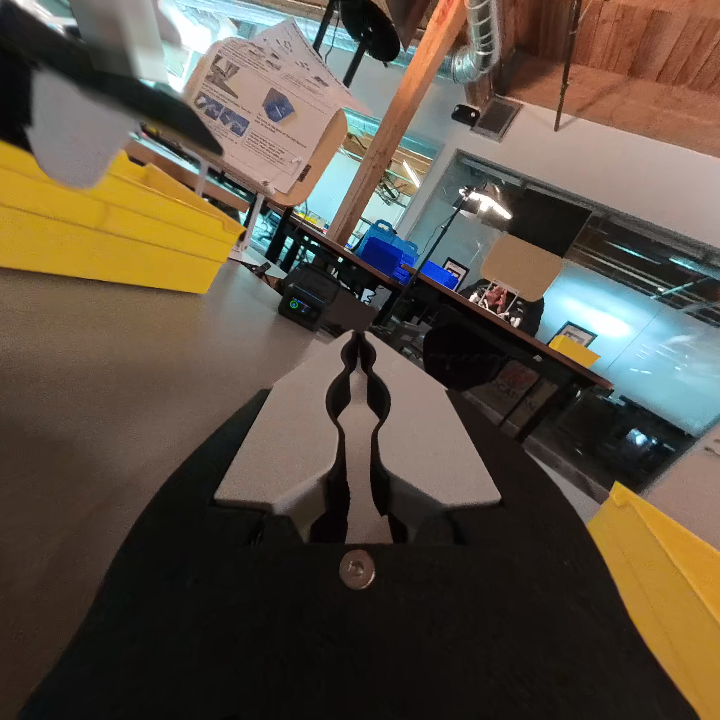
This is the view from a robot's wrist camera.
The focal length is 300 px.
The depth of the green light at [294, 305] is 50 centimeters.
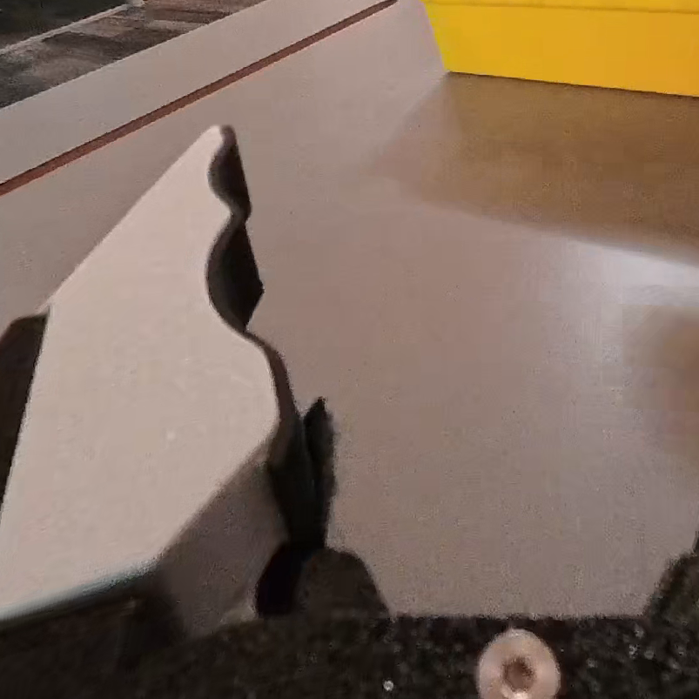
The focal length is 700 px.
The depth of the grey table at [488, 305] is 26 centimeters.
